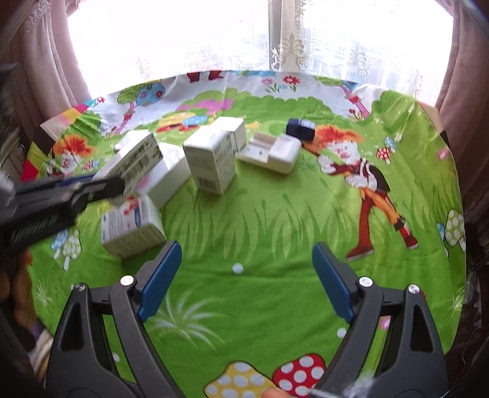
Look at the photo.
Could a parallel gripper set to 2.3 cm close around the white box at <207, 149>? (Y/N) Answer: N
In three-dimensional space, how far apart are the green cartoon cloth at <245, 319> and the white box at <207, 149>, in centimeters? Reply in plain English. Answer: ~16.4 cm
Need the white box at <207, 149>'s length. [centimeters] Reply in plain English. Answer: It's about 8.0 cm long.
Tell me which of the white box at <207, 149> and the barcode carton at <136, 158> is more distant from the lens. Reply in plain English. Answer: The white box lies farther out.
